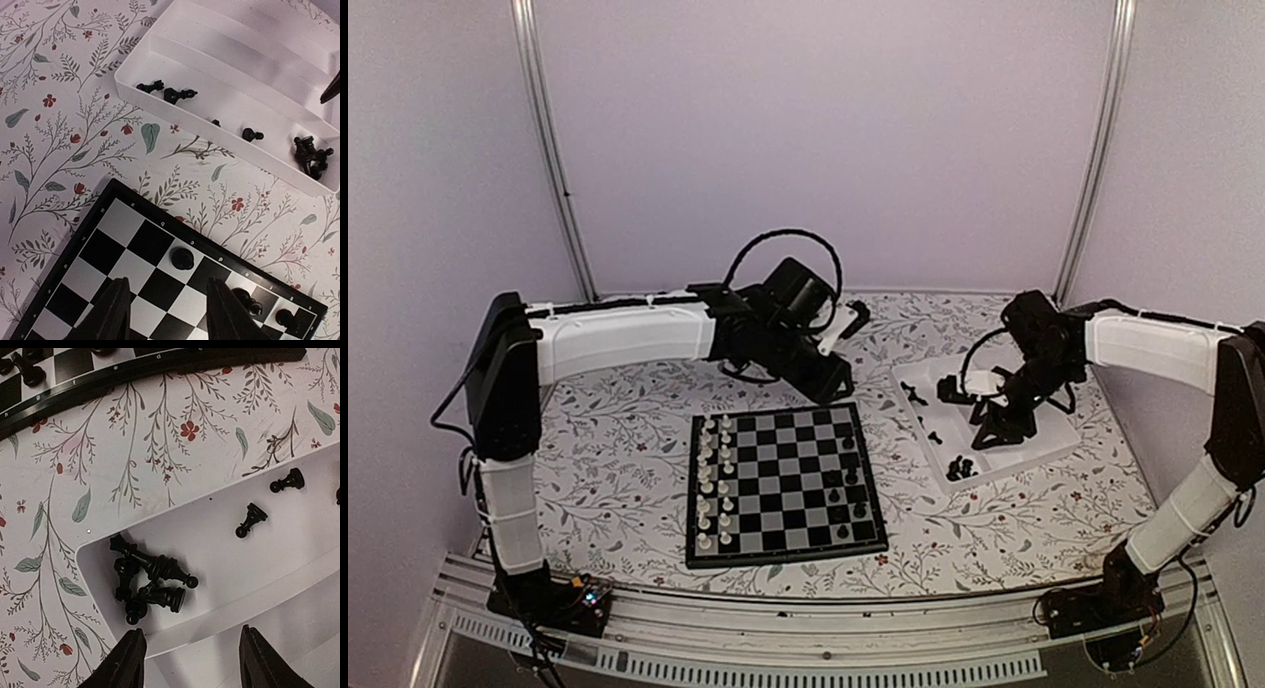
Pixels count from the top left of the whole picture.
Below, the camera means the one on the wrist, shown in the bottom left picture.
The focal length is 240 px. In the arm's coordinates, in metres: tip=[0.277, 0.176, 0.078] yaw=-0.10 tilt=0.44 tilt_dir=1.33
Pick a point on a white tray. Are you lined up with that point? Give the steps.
White tray: pixel (329, 560)
Spot straight below the gripper: (184, 595)
Error right in the image ≈ 0.111 m
Error up in the image ≈ 0.015 m
Image right, in the arm's axes = (cos(yaw), sin(yaw)) = (cos(-0.10), sin(-0.10)) = (0.995, -0.100)
Image up, in the arm's axes = (-sin(yaw), cos(yaw)) = (0.100, 0.995)
Move = error right × image right + error up × image up = 0.111 × (0.995, -0.100) + 0.015 × (0.100, 0.995) = (0.112, 0.004) m
Goal = tip + move = (0.277, 0.176) + (0.112, 0.004) = (0.389, 0.180) m
Length of the move = √(0.112² + 0.004²) = 0.112 m
Lined up (within 0.02 m)? 0.112 ≥ 0.02, so no
